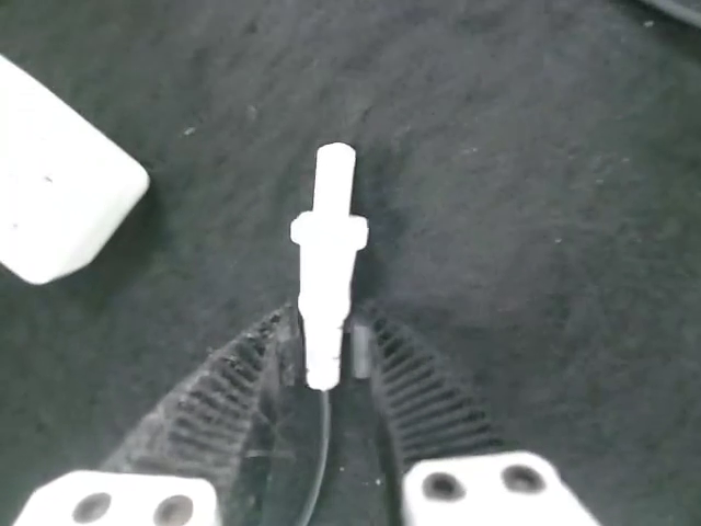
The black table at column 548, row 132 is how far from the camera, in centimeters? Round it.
11 cm
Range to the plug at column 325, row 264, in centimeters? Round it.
10 cm
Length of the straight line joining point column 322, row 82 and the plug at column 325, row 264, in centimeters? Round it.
4 cm
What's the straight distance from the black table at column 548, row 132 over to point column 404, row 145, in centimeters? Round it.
3 cm
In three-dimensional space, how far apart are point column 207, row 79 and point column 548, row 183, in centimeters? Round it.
8 cm
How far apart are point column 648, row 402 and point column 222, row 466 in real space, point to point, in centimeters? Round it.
10 cm
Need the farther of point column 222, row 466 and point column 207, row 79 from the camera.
point column 207, row 79
